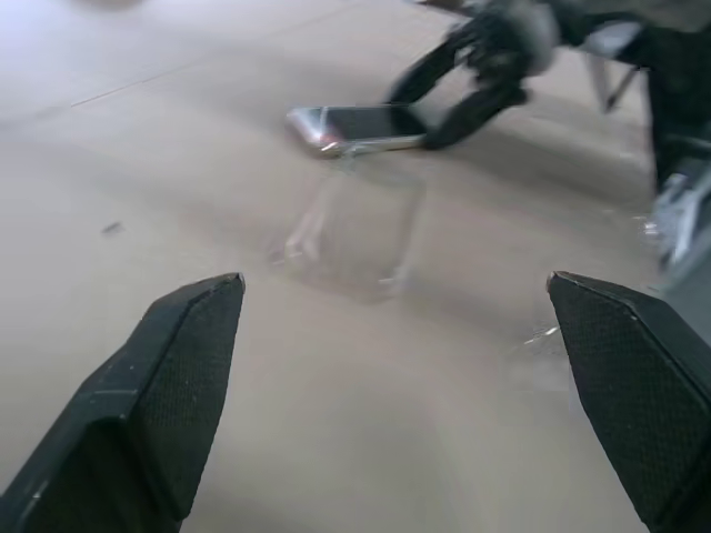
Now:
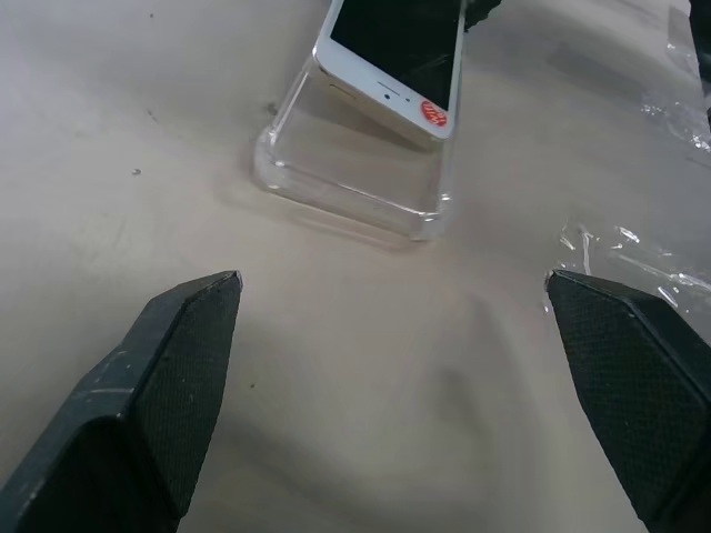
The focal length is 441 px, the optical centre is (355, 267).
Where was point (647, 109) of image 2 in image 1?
[603, 213]
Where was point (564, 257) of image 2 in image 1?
[535, 338]
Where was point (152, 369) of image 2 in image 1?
on the gripper
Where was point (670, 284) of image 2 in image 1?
hidden
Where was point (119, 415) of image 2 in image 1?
on the gripper
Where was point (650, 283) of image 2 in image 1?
hidden
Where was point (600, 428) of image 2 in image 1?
on the gripper
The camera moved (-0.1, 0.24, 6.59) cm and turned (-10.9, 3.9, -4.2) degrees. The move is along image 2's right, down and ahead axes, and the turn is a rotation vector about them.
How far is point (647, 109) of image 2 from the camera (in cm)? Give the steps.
In image 1: (603, 213)
Lens distortion: small
With the camera's turn undone = (603, 213) rotated by (10.9, -3.9, 4.2) degrees = (580, 146)
Parallax in x = 580 - 647 = -67 px
Pixels from centre = 580 - 355 = 225 px
Depth = (focal length * move right - pixels from centre * move ahead) / parallax = (441 * (-0.1) - 225 * 6.59) / (-67) = (-44.1 - 1482.75) / (-67) = -1526.85 / (-67) = 22.8 cm
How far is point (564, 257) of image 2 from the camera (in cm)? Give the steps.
In image 1: (535, 338)
Lens distortion: small
With the camera's turn undone = (535, 338) rotated by (10.9, -3.9, 4.2) degrees = (496, 264)
Parallax in x = 496 - 564 = -68 px
Pixels from centre = 496 - 355 = 141 px
Depth = (focal length * move right - pixels from centre * move ahead) / parallax = (441 * (-0.1) - 141 * 6.59) / (-68) = (-44.1 - 929.19) / (-68) = -973.29 / (-68) = 14.3 cm
